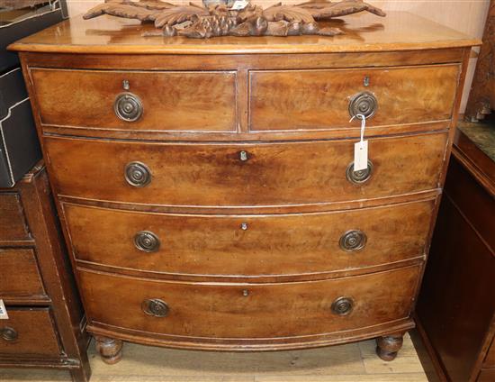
Can you tell how far the mahogany chest @ <245, 179> is from the camera (feet)? No need to be exact.

6ft

What's the mahogany chest @ <245, 179>'s width (feet)? No need to be exact.

3ft

What's the distance to the string on tag @ <361, 147> from the camera position (feet)? No need to be exact.

6ft

